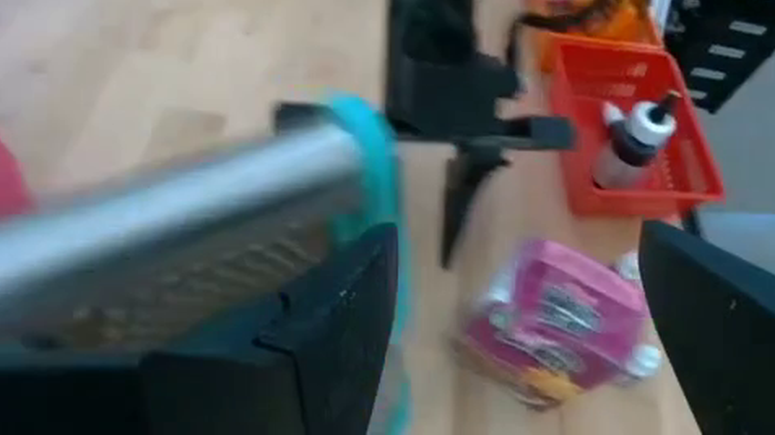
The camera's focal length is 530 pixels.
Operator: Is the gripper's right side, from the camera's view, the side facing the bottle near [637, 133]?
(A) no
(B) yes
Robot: (B) yes
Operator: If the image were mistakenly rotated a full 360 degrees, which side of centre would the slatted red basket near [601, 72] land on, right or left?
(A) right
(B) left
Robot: (A) right
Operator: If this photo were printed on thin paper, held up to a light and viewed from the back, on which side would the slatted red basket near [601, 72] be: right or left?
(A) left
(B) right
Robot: (A) left
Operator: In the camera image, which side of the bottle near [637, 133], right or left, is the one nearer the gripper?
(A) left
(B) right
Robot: (A) left
